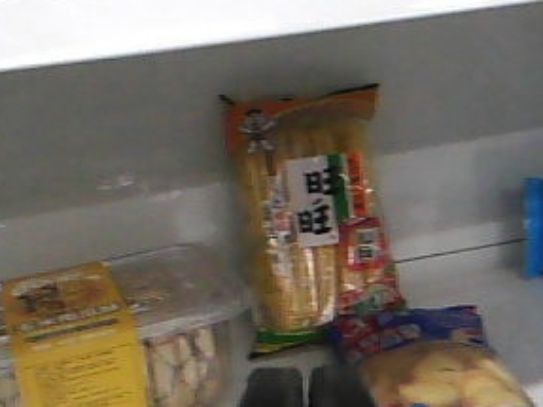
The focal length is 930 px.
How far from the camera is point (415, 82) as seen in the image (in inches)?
32.06

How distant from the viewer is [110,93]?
2.448 ft

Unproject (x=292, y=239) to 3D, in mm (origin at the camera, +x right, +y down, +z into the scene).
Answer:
(16, 28, 727)

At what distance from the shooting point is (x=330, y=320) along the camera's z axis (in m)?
0.726

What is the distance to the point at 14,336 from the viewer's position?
0.585 meters

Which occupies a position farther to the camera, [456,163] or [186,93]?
[456,163]

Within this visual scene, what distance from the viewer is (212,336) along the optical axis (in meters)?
0.621

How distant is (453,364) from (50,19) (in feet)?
1.156

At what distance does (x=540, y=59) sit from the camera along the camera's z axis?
841 millimetres

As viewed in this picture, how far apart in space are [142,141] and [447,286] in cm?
29.6

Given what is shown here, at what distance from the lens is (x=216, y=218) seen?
79.1 cm

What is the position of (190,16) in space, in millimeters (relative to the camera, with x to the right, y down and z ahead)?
(-33, -76, 379)

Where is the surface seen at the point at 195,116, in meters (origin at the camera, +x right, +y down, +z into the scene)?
(-0.062, -0.071, 0.768)

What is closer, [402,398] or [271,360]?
[402,398]

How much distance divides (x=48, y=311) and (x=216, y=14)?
0.303 m

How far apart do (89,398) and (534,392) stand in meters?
0.291

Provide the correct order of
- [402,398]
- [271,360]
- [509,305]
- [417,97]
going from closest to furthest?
1. [402,398]
2. [271,360]
3. [509,305]
4. [417,97]

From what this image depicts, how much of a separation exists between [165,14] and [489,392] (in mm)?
318

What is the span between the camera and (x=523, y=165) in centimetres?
85.9

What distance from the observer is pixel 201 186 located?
2.570 feet

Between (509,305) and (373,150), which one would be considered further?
(373,150)

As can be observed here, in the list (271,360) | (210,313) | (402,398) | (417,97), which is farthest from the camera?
(417,97)

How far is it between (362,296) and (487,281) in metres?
0.154
